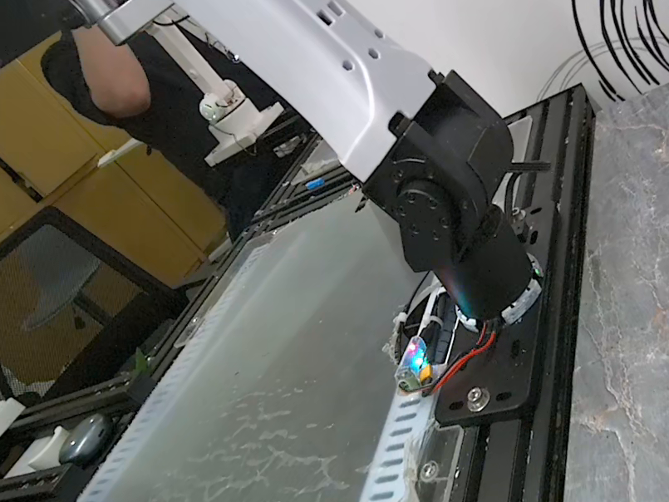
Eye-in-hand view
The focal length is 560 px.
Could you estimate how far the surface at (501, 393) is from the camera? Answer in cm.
about 32.7 centimeters
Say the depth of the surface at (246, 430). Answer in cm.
about 51.1 centimeters
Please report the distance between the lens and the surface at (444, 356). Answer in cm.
about 38.6 centimeters
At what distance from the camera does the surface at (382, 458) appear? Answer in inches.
about 14.6 inches
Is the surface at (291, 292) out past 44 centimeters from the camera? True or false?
true
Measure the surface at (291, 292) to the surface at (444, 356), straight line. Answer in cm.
about 30.6 centimeters
